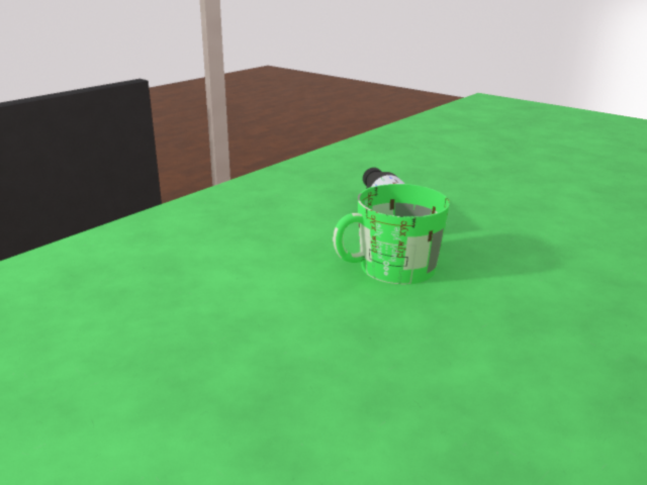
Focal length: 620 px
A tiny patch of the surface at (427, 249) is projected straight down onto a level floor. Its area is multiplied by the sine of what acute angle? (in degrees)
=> 6
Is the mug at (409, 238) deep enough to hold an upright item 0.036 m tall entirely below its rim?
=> Yes.
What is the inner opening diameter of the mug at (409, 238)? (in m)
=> 0.092
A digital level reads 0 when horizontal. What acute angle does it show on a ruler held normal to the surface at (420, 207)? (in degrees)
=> 5
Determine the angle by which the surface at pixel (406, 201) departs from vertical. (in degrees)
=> 4
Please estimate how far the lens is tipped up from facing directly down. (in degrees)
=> 64
